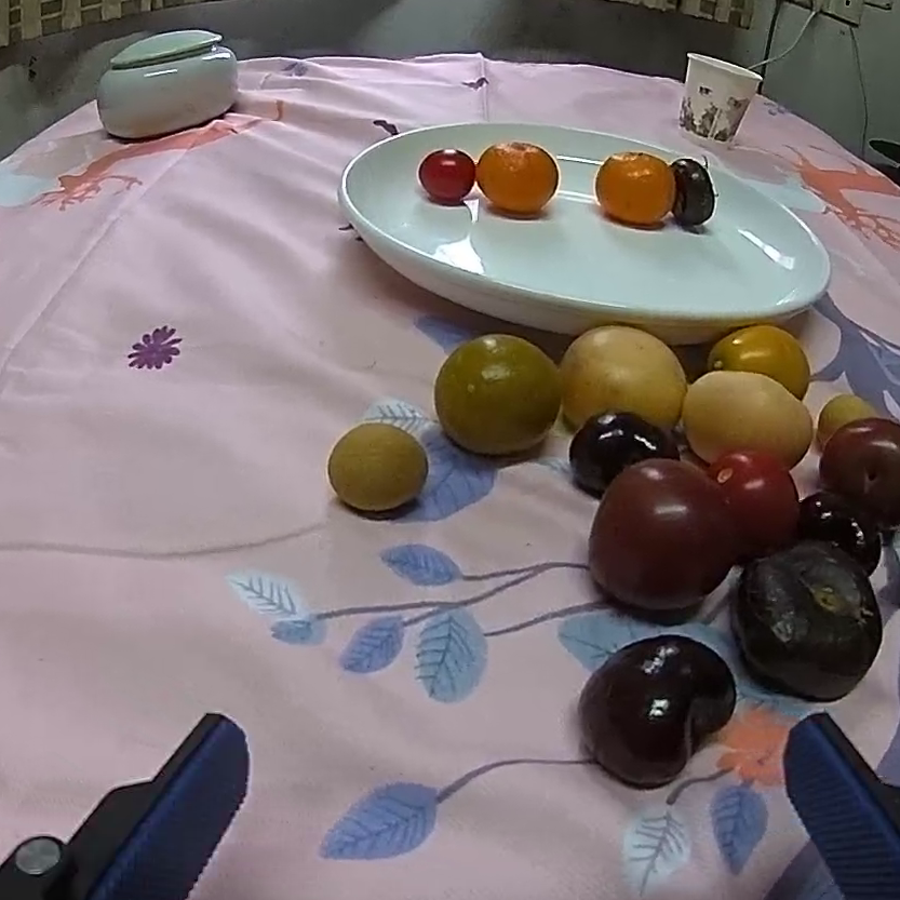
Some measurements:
closest between the white lidded bowl and the dark cherry-like fruit	the dark cherry-like fruit
true width of the dark cherry-like fruit	37 mm
distant one of the white oval plate, the paper cup	the paper cup
spatial distance the dark cherry-like fruit at x=652, y=707 to the paper cup at x=716, y=91	570 mm
line length the white oval plate at x=619, y=285 to the white lidded bowl at x=170, y=86	455 mm
